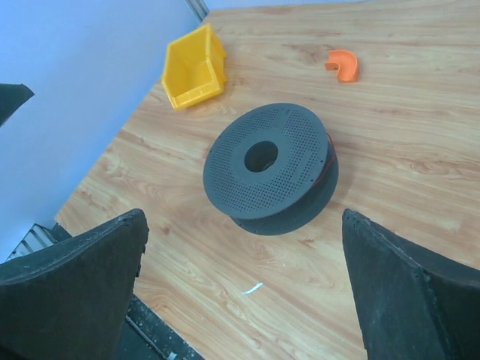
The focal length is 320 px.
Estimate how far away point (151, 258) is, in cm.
55.9
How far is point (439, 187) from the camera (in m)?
0.407
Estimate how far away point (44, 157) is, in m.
0.738
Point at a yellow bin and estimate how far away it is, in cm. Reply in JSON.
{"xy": [193, 78], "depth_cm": 77.7}
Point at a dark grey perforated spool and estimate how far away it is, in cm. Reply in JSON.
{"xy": [268, 185], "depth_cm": 44.1}
